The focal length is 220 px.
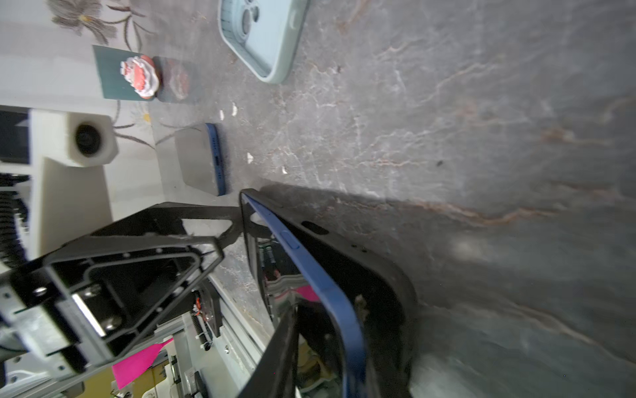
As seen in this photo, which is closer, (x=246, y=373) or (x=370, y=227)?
(x=370, y=227)

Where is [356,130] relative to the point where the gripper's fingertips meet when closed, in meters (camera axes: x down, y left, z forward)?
(-0.075, -0.015, 0.006)

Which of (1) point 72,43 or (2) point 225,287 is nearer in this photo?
(2) point 225,287

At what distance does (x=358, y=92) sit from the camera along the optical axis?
96 mm

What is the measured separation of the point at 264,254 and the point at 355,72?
0.337 ft

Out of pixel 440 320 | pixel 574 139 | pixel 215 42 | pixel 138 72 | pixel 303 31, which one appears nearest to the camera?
pixel 574 139

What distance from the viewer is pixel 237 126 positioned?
18.9 cm

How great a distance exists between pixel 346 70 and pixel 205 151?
19.1 centimetres

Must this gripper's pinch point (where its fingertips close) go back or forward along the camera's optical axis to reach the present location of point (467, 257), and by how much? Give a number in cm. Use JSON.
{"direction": "back", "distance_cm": 1.8}

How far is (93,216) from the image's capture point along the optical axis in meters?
0.16

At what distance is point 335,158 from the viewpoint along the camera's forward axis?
0.11m

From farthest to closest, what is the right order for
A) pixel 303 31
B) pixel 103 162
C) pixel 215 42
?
pixel 215 42, pixel 103 162, pixel 303 31

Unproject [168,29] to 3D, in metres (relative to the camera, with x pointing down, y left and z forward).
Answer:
(-0.196, 0.206, 0.292)

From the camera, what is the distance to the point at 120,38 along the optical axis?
51.3cm

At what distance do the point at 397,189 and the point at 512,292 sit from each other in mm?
47

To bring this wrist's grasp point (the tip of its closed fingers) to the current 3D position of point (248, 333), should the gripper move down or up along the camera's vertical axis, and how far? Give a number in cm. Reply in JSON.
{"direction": "down", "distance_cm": 10.2}

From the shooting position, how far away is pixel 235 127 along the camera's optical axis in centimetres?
19.1

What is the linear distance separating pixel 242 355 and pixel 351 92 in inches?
12.51

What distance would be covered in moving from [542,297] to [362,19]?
0.349 feet

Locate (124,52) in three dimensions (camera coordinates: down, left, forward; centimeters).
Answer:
(-21.5, 33.7, 37.3)

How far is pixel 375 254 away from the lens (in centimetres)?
10.1

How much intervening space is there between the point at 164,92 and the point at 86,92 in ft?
0.93

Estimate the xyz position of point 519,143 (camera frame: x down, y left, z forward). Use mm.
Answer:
(-12, -53, 62)

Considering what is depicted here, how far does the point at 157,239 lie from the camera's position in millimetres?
135

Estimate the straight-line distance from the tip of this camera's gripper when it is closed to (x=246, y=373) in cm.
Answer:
25.0

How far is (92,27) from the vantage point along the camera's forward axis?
48.3cm

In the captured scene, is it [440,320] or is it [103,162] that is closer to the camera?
[440,320]
